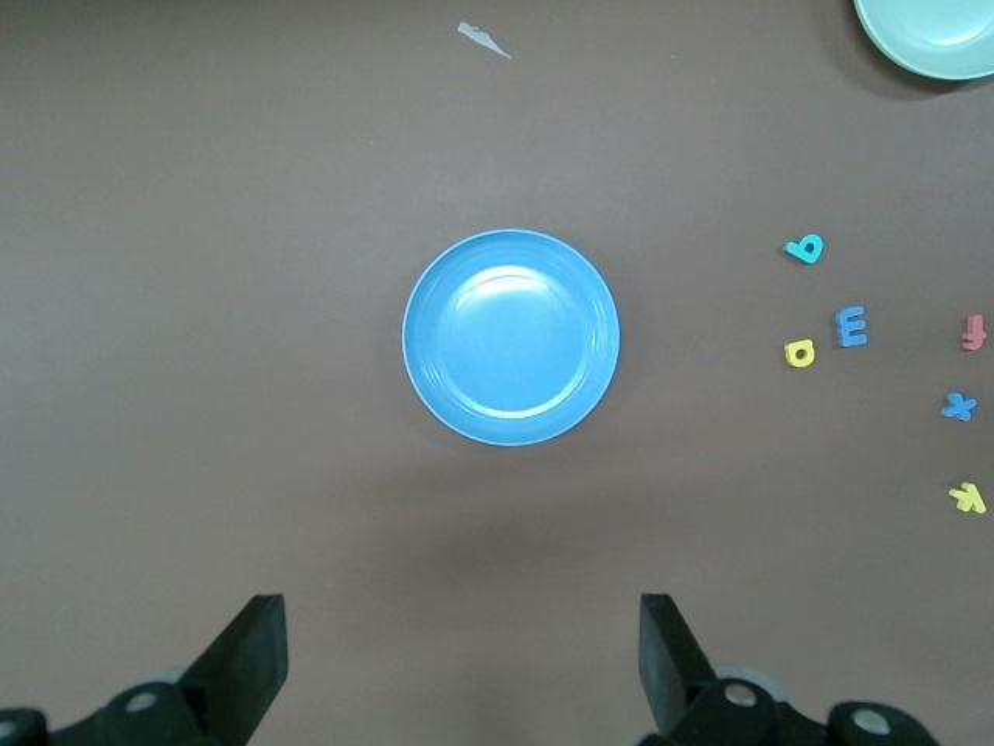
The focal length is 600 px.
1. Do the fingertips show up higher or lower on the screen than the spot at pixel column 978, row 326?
lower
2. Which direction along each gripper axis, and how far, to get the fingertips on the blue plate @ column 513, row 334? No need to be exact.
right by 20 mm, then up by 69 mm, then forward by 409 mm
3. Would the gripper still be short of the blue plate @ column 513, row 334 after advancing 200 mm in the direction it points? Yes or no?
yes
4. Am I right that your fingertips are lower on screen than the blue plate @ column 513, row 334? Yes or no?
yes
